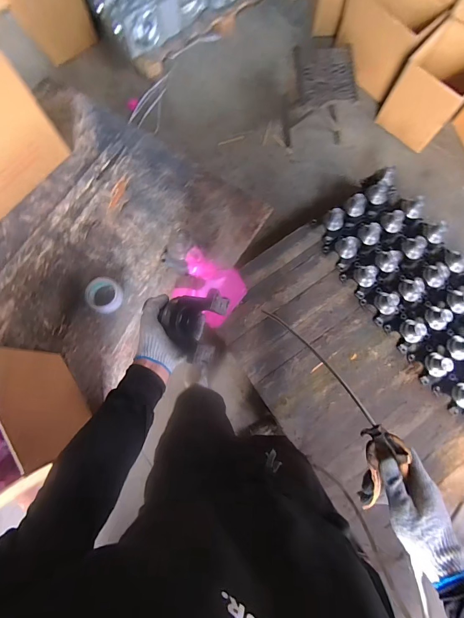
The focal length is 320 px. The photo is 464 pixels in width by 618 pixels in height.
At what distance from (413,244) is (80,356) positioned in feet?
4.073

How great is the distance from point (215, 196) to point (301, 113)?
78.4cm

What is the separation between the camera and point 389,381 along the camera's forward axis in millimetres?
1259

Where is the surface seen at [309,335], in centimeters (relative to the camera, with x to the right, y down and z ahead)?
(31.2, 10.5, 129.8)

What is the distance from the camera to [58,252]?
1004mm

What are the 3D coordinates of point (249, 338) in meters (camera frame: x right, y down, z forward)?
(0.072, 0.118, 1.307)

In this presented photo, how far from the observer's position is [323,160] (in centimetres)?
155.5

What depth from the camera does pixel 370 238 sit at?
4.265 ft

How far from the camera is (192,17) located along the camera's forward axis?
1.613 m

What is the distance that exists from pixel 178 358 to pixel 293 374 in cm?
80.2

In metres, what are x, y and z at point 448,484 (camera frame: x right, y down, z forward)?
(0.783, 0.637, 1.167)

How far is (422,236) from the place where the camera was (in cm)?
130.6

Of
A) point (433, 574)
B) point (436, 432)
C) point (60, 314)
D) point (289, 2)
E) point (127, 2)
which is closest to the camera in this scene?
point (433, 574)

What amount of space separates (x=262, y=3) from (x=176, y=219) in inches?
59.86

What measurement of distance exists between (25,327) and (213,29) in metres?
1.761

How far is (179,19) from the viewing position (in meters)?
1.580

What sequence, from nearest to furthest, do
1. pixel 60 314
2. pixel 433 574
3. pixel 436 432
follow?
pixel 433 574, pixel 60 314, pixel 436 432

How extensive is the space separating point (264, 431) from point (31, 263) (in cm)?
100.2

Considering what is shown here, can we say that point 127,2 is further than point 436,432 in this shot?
Yes

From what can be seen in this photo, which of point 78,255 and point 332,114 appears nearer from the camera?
point 78,255

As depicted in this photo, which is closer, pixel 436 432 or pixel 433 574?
pixel 433 574

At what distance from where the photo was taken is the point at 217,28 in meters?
1.689

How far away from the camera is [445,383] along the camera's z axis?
1212mm
